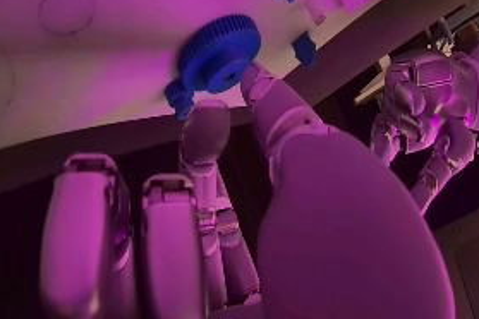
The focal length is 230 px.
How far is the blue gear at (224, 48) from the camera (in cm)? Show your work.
Real span ~ 5.5 cm
Opposite edges: (186, 87), (252, 21)
Span in pixels = sqrt((252 - 186)**2 + (87 - 21)**2) = 93 px
Depth = focal length * real span / span in pixels = 230 * 5.5 / 93 = 13.6 cm
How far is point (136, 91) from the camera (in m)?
0.139
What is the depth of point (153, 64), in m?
0.126
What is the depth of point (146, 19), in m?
0.094
